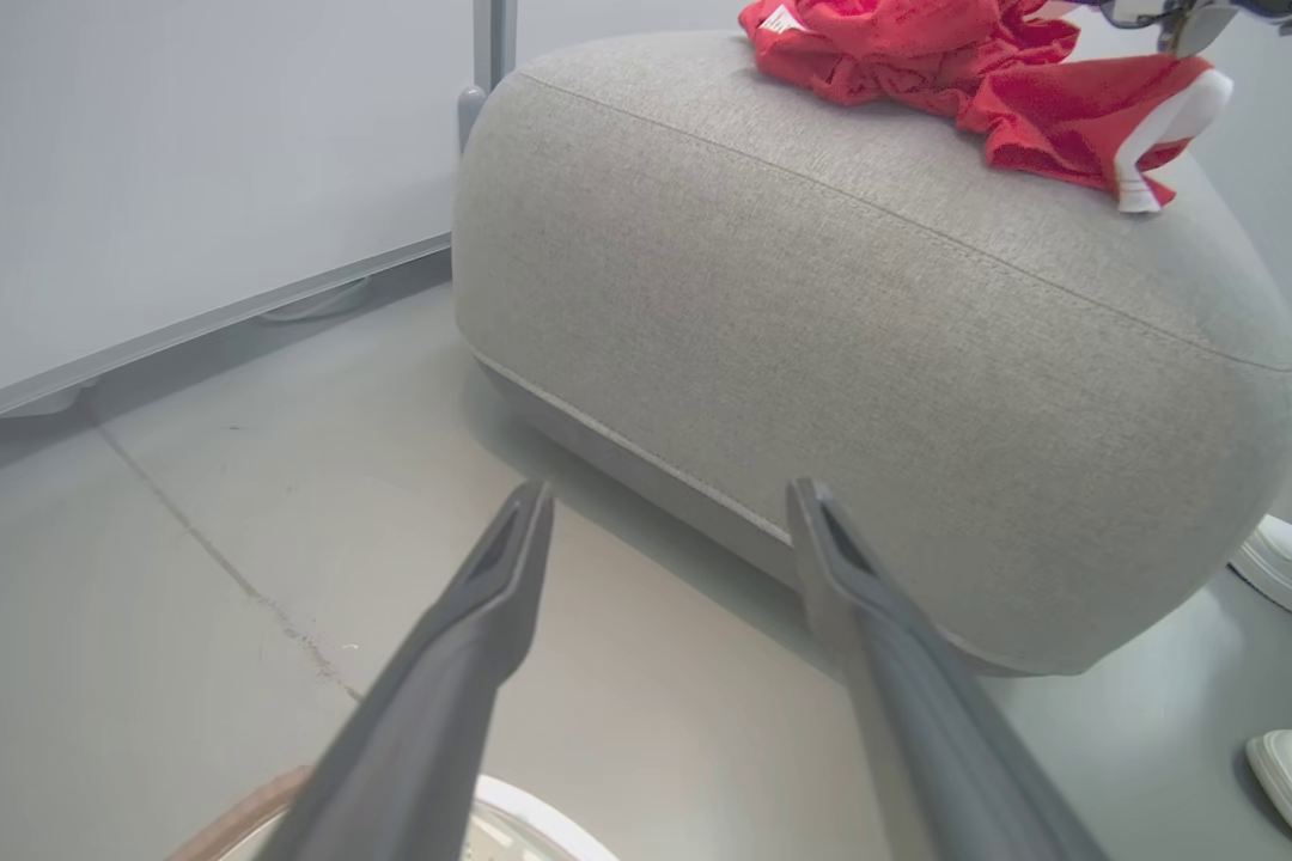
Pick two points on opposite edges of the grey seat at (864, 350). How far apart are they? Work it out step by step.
Actual span ~ 51.2 cm
Endpoints: (454, 237), (1290, 468)
Span in pixels = sqrt((1290 - 454)**2 + (468 - 237)**2) = 867 px
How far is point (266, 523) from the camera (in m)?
0.438
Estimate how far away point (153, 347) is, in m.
0.491
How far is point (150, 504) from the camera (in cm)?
42.7
